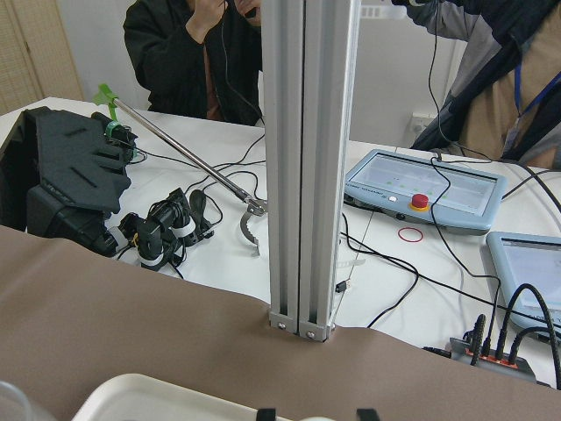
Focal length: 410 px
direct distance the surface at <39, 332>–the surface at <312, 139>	0.37 m
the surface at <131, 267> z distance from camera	0.53 m
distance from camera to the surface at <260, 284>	0.64 m
